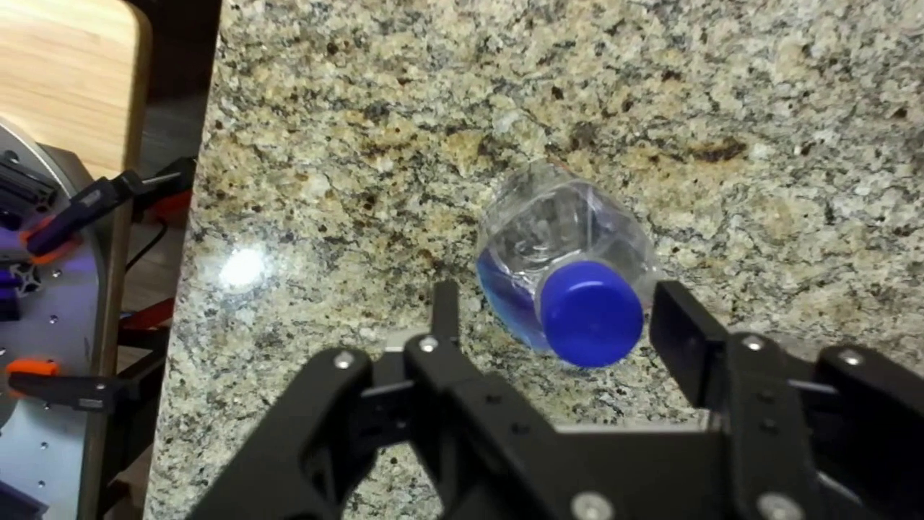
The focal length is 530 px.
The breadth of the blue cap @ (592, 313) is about 2.9 centimeters.
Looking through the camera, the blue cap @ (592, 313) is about 15.5 centimeters away.
